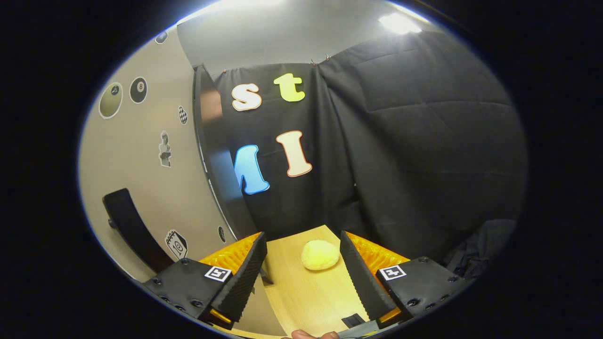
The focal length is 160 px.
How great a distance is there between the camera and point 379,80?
59.5 centimetres

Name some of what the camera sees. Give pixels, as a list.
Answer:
- wooden table (301, 301)

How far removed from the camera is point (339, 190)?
968 mm

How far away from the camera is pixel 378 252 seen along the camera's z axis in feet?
0.312

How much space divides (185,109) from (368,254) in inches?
16.67

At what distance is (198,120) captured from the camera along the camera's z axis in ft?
0.939

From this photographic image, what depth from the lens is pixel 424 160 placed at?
1.697ft

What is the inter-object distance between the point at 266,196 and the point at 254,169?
194mm

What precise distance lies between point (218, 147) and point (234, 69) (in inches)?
33.14

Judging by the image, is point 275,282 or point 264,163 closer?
point 275,282

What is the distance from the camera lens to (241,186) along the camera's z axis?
0.788 meters

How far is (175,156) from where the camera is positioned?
0.191m

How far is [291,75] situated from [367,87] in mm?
600

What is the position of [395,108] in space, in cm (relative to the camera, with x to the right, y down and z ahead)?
(46.3, -36.6, 57.3)

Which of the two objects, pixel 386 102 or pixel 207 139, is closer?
pixel 207 139

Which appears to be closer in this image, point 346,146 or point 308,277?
point 308,277

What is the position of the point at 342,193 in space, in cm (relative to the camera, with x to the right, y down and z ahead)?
(26.4, 15.6, 96.6)

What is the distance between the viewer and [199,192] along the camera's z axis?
0.260m
